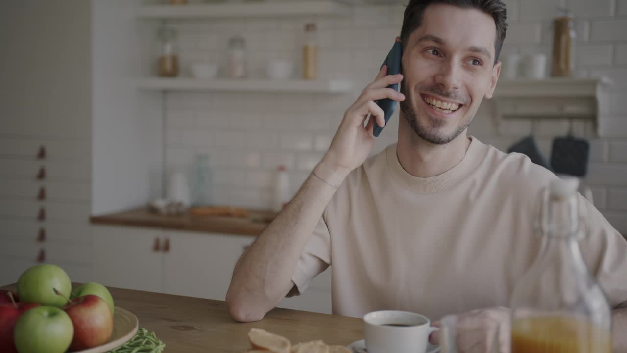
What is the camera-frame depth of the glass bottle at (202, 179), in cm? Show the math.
Opposite edges: (202, 154), (202, 205)
Real span across the line of sight ≈ 32.6 cm
Span in pixels = 205 − 154 = 51 px
Focal length ≈ 660 px
Depth = focal length × real span / span in pixels = 660 × 32.6 / 51 = 421.9 cm
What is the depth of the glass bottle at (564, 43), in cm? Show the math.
Opposite edges: (564, 9), (561, 77)
Real span across the line of sight ≈ 33.9 cm
Span in pixels = √((564 − 561)² + (77 − 9)²) = 68 px
Depth = focal length × real span / span in pixels = 660 × 33.9 / 68 = 329.0 cm
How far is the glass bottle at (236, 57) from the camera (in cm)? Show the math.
Opposite edges: (236, 36), (236, 78)
Real span across the line of sight ≈ 25.4 cm
Span in pixels = 78 − 36 = 42 px
Depth = focal length × real span / span in pixels = 660 × 25.4 / 42 = 399.1 cm
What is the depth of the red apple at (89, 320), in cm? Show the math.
Opposite edges: (89, 294), (89, 349)
Real span across the line of sight ≈ 9.5 cm
Span in pixels = 349 − 294 = 55 px
Depth = focal length × real span / span in pixels = 660 × 9.5 / 55 = 114.0 cm
